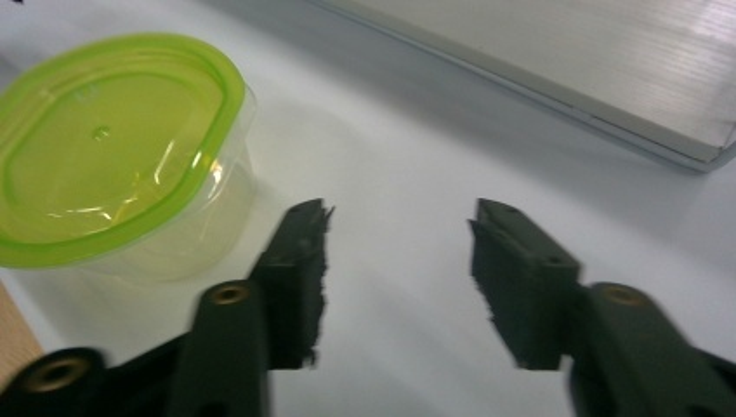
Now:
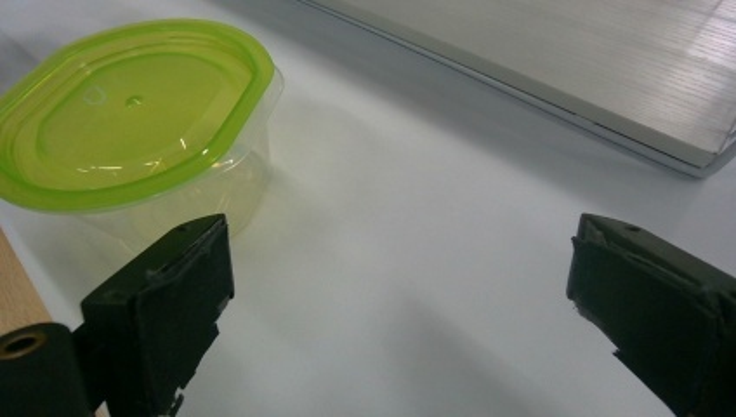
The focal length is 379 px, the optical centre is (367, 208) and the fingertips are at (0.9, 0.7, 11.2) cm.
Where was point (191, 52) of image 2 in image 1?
[157, 71]
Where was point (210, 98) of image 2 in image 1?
[182, 121]
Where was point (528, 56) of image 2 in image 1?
[522, 44]
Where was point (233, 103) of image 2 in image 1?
[206, 126]
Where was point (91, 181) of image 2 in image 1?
[71, 227]
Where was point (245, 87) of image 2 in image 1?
[217, 108]
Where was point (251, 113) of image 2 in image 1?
[225, 137]
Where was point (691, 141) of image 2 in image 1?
[695, 135]
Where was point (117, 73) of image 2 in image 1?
[80, 100]
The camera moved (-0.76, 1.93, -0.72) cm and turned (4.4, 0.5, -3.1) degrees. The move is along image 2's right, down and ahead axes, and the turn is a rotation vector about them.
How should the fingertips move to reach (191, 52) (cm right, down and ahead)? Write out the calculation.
Match in image 1: (157, 71)
Lens distortion: small
Corrected for the turn = (157, 71) rotated by (-4.4, -0.5, 3.1) degrees = (165, 92)
Parallax in y = 92 - 52 = 40 px
Pixels from centre = 92 - 208 = -116 px
Depth = (focal length * move down - pixels from centre * move ahead) / parallax = (379 * 1.93 - (-116) * (-0.72)) / 40 = (731.47 - 83.52) / 40 = 647.95 / 40 = 16.2 cm
Right of the camera = (x - centre x) * depth / focal length = (191 - 367) * 16.2 / 379 = -7.5 cm
Down from the camera = (y - centre y) * depth / focal length = (52 - 208) * 16.2 / 379 = -6.7 cm
From the fingertips = (right, down, depth) - fingertips = (-7.5, -6.7, 16.2) - (0.9, 0.7, 11.2) = (-8.4, -7.4, 5.0) cm
Between the fingers? no
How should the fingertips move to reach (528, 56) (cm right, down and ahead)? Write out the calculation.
Match in image 1: (522, 44)
Lens distortion: small
Corrected for the turn = (522, 44) rotated by (-4.4, -0.5, 3.1) degrees = (521, 86)
Parallax in y = 86 - 56 = 30 px
Pixels from centre = 86 - 208 = -122 px
Depth = (focal length * move down - pixels from centre * move ahead) / parallax = (379 * 1.93 - (-122) * (-0.72)) / 30 = (731.47 - 87.84) / 30 = 643.63 / 30 = 21.5 cm
Right of the camera = (x - centre x) * depth / focal length = (528 - 367) * 21.5 / 379 = 9.1 cm
Down from the camera = (y - centre y) * depth / focal length = (56 - 208) * 21.5 / 379 = -8.6 cm
From the fingertips = (right, down, depth) - fingertips = (9.1, -8.6, 21.5) - (0.9, 0.7, 11.2) = (8.2, -9.3, 10.3) cm
Between the fingers? no
